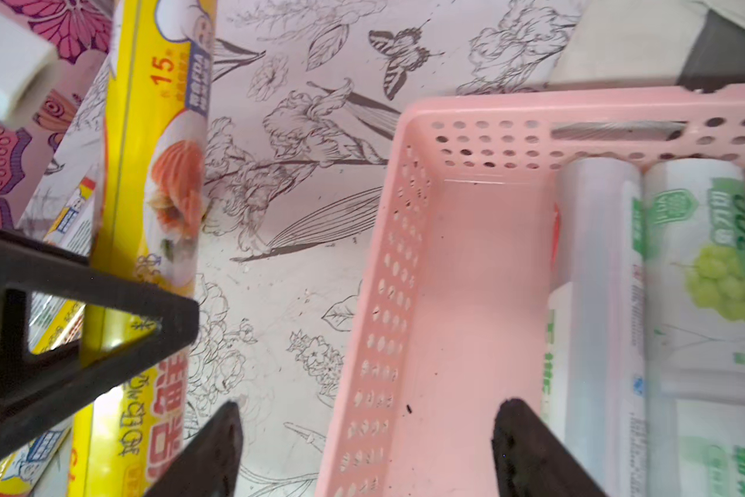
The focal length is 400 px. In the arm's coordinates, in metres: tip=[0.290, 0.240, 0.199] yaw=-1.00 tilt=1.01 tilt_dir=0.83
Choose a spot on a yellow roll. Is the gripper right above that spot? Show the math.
Yellow roll: pixel (165, 127)
Going straight down, the gripper lands at: (482, 429)
Gap right in the picture ≈ -0.080 m
Gap up in the picture ≈ 0.093 m
Picture right, in the arm's axes = (cos(yaw), sin(yaw)) = (cos(-1.00), sin(-1.00)) = (0.540, -0.841)
Picture up, in the arm's axes = (-sin(yaw), cos(yaw)) = (0.841, 0.540)
Move = gap right × picture right + gap up × picture up = -0.080 × (0.540, -0.841) + 0.093 × (0.841, 0.540) = (0.035, 0.117) m
Goal = tip + move = (0.290, 0.240) + (0.035, 0.117) = (0.325, 0.357) m
Length of the move = √(0.035² + 0.117²) = 0.122 m
Lined up (within 0.02 m)? 0.122 ≥ 0.02, so no
